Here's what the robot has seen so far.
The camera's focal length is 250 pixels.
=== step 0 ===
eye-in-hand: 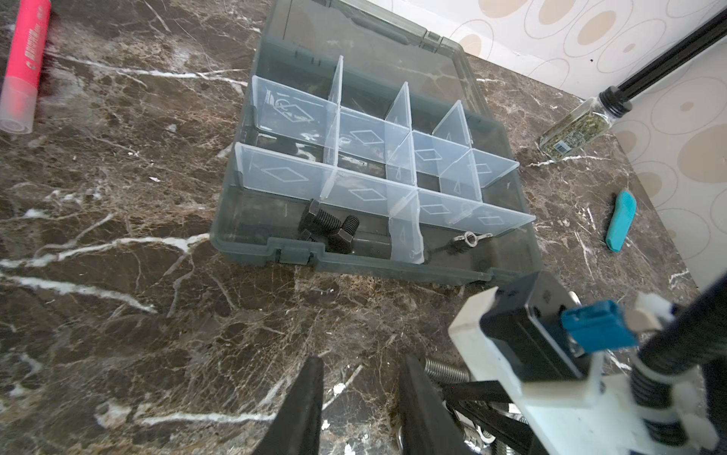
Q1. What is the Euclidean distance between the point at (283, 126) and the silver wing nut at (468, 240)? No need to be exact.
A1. Around 22 centimetres.

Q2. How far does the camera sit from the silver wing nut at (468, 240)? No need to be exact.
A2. Around 28 centimetres.

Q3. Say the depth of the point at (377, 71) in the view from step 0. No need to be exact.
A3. Around 36 centimetres.

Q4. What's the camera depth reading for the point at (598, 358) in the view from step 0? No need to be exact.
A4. Around 11 centimetres.

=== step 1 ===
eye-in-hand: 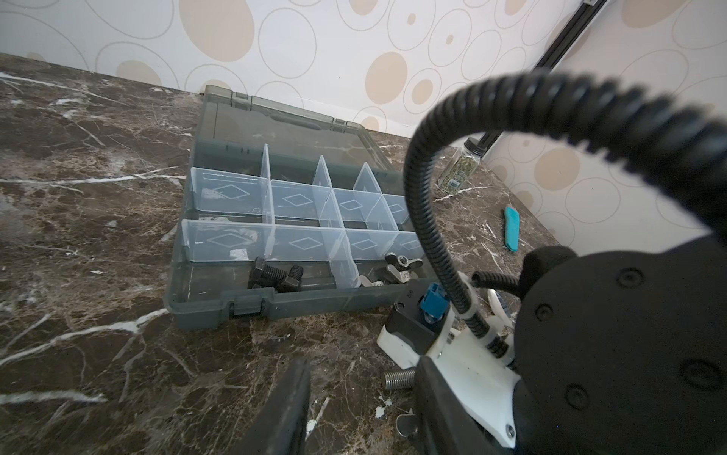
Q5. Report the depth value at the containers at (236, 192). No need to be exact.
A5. Around 28 centimetres.

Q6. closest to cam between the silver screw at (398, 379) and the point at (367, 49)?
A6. The silver screw at (398, 379).

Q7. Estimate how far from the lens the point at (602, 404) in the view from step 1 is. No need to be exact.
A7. Around 7 centimetres.

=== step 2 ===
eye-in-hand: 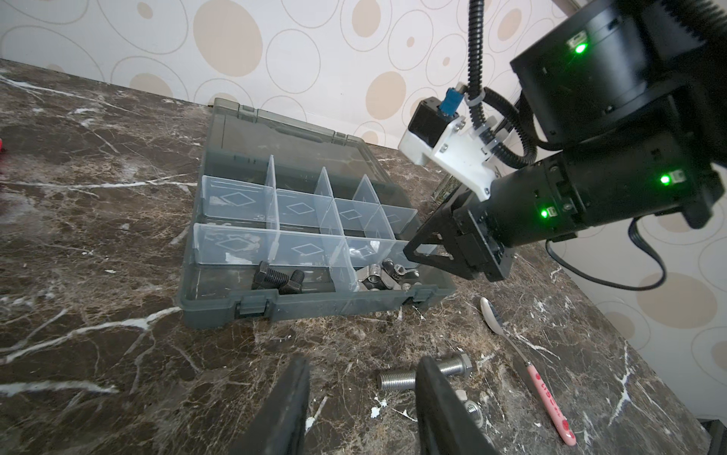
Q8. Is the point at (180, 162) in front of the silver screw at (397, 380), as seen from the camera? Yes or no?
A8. No.

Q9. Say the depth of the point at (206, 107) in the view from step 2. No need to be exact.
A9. Around 45 centimetres.

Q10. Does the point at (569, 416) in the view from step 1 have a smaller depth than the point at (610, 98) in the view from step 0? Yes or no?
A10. Yes.

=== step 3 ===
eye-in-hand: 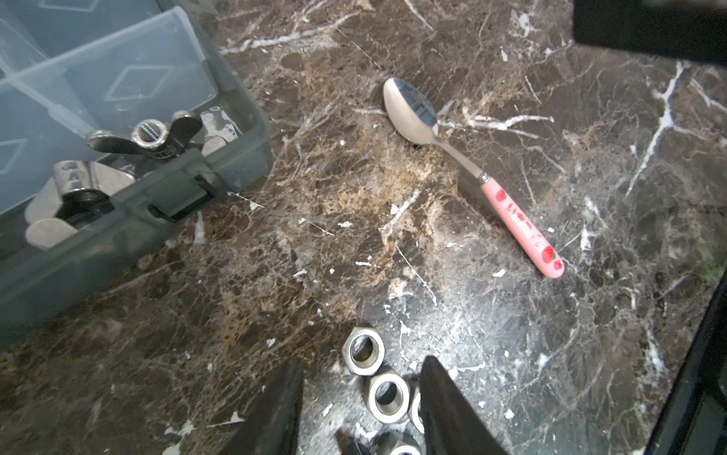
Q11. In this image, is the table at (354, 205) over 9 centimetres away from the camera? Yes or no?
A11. Yes.

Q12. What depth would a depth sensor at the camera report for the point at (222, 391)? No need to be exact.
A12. Around 14 centimetres.

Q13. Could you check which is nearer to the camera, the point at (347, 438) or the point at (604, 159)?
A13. The point at (347, 438).

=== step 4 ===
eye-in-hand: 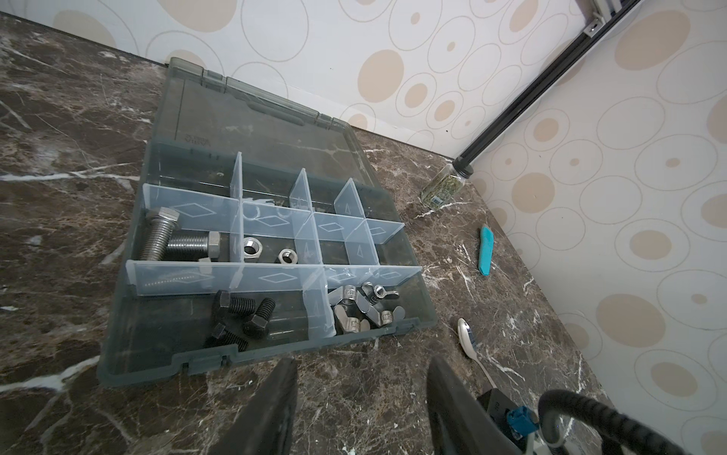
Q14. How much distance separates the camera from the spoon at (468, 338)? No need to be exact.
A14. Around 37 centimetres.

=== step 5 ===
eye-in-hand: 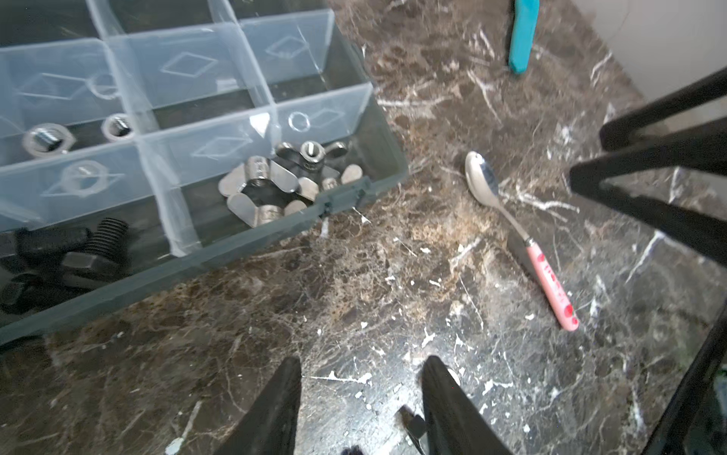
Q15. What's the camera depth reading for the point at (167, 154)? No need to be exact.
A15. Around 15 centimetres.

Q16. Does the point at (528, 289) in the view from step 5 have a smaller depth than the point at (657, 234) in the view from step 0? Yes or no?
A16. Yes.

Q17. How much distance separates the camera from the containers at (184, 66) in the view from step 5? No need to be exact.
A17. Around 18 centimetres.

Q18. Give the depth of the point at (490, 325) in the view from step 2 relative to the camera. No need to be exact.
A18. Around 37 centimetres.

